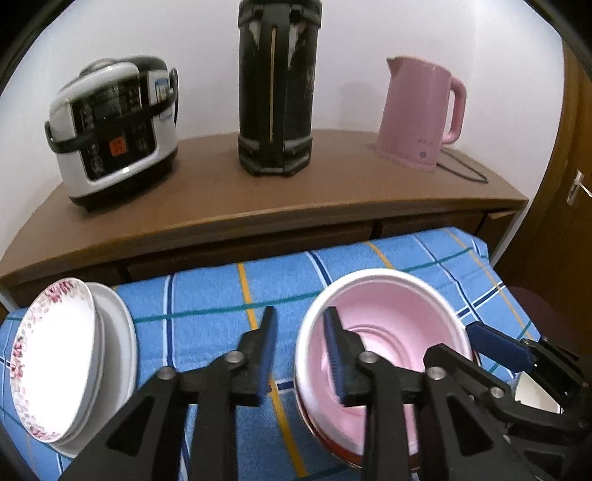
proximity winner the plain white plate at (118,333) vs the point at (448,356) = The point at (448,356).
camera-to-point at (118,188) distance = 221 millimetres.
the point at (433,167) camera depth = 389 millimetres.
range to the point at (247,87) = 227 millimetres.
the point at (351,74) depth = 465 millimetres.
